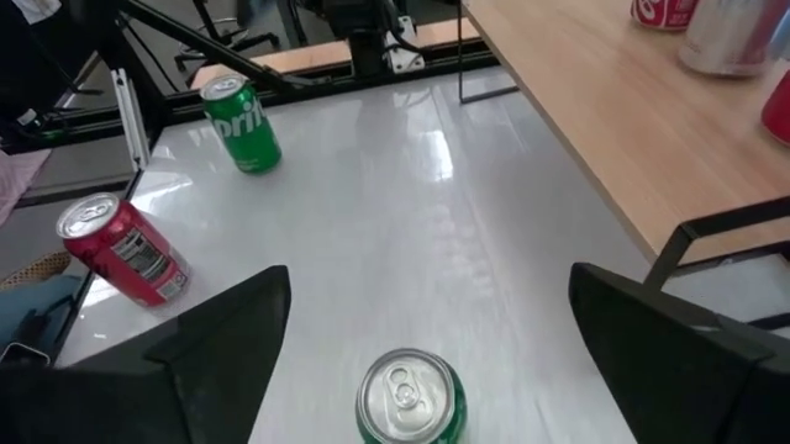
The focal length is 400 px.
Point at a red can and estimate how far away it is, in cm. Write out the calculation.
Pixel: (114, 241)
Edge pixels: (75, 202), (171, 298)
Apparent span = √((171 − 75)² + (298 − 202)²) = 136 px
True span ≈ 13.0 cm
Depth = focal length × true span / apparent span = 400 × 13.0 / 136 = 38.2 cm
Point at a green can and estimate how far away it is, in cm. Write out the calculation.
Pixel: (231, 105)
Edge pixels: (218, 78), (264, 170)
Apparent span = √((264 − 218)² + (170 − 78)²) = 103 px
True span ≈ 12.7 cm
Depth = focal length × true span / apparent span = 400 × 12.7 / 103 = 49.3 cm
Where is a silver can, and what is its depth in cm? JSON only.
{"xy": [725, 49], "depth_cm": 30.0}
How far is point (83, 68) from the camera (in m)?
2.88
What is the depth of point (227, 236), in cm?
49.5
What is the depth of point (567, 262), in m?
0.40
